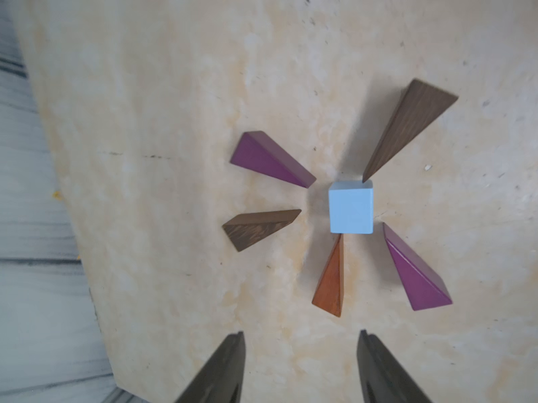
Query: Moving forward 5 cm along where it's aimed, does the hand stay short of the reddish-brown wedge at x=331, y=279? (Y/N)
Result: Y
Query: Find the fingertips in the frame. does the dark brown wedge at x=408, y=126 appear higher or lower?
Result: higher
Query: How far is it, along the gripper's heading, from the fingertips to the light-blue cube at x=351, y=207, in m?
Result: 0.074 m
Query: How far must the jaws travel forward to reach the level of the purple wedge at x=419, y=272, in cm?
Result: 5.8 cm
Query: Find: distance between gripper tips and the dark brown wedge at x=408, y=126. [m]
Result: 0.120 m
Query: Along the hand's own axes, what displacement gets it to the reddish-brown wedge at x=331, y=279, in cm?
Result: right: 2.9 cm, then down: 3.5 cm, then forward: 7.4 cm
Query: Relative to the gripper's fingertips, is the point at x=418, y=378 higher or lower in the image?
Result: lower
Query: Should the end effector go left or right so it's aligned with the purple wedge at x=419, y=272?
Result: right
